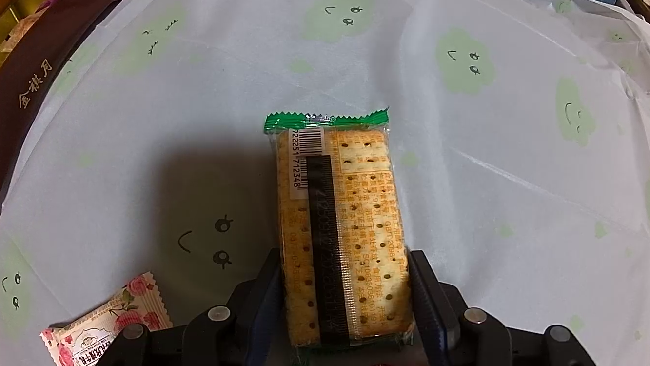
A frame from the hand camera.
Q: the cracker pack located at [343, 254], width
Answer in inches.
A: 1.8
